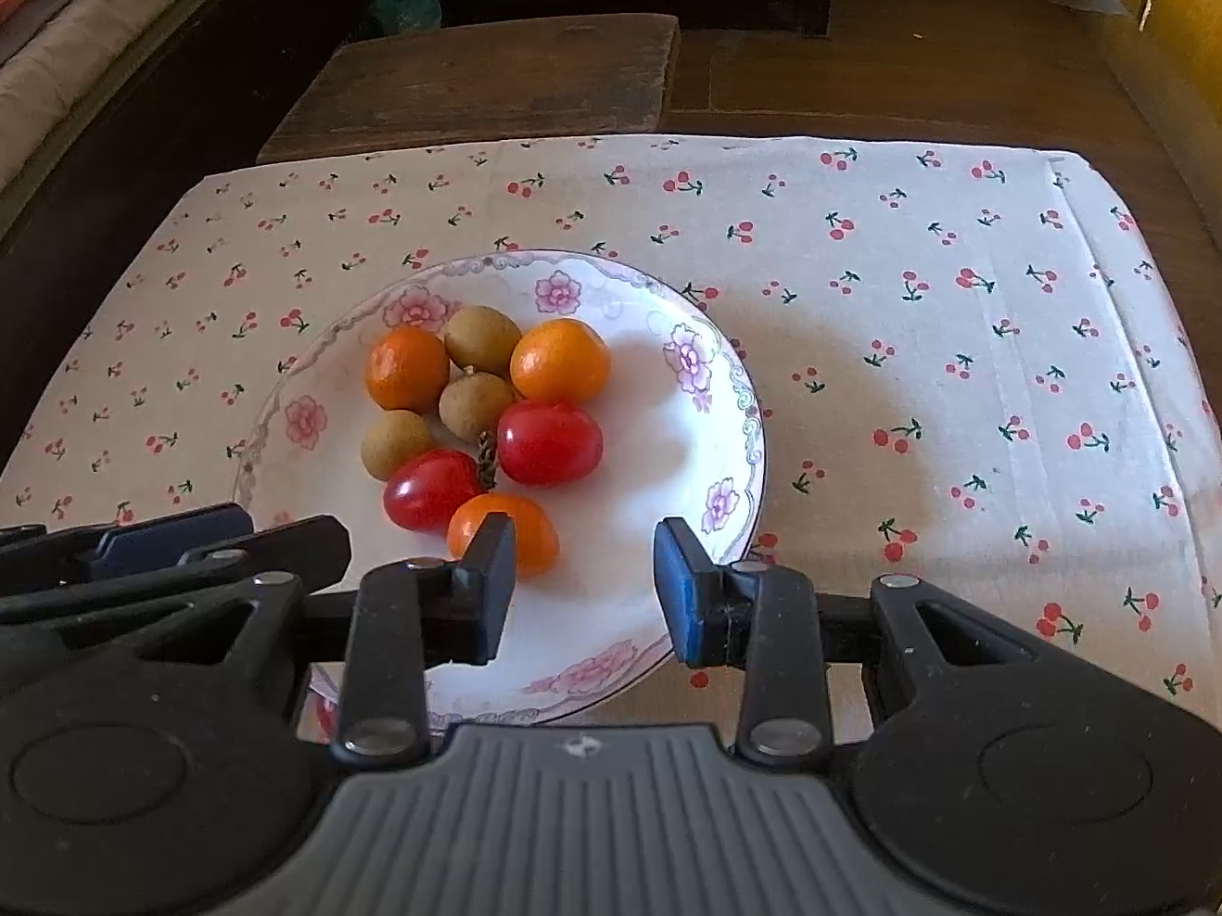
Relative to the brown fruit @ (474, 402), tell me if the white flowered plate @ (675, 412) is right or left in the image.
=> right
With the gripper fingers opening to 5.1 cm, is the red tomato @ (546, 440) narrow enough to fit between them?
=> yep
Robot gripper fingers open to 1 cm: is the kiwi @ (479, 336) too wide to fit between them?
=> yep
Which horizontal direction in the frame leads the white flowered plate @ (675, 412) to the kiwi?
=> left
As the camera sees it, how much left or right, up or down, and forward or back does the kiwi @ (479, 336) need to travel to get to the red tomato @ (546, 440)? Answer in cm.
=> right by 2.7 / down by 3.6 / back by 3.1
